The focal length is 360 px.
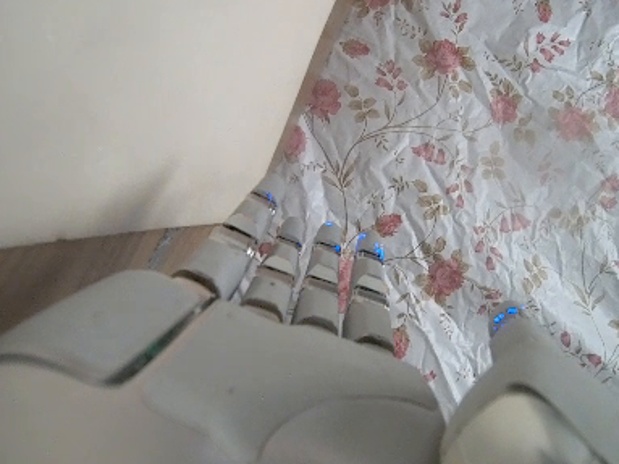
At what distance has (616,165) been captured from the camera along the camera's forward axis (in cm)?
54.2

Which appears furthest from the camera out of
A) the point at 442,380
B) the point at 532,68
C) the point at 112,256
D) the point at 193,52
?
the point at 532,68

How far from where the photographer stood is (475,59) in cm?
56.5

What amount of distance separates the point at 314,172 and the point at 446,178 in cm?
20.5

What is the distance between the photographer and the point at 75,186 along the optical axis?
140 millimetres

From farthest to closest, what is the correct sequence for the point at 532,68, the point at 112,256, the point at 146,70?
the point at 532,68 → the point at 112,256 → the point at 146,70

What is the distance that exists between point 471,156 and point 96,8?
53.8 cm

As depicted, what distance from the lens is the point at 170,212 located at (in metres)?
0.224

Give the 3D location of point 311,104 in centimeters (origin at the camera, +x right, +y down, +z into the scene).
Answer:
(0.6, -18.2, 56.9)

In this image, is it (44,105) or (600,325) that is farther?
(600,325)

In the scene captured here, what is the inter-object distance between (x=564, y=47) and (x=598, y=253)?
31.7cm

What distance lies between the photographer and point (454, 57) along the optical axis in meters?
0.565

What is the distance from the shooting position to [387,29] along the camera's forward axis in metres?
0.583

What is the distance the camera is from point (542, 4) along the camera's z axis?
0.573m

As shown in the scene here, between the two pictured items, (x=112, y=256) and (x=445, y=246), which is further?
(x=445, y=246)

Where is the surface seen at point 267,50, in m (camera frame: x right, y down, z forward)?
(-0.028, -0.118, 0.264)

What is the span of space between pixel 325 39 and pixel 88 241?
427 millimetres

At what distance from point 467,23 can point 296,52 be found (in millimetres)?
397

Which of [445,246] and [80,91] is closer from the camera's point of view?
[80,91]

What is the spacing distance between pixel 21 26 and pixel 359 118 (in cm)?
49.9

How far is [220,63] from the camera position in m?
0.205

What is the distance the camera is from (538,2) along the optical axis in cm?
57.4

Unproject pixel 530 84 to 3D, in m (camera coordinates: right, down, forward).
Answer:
(0.361, -0.220, 0.556)
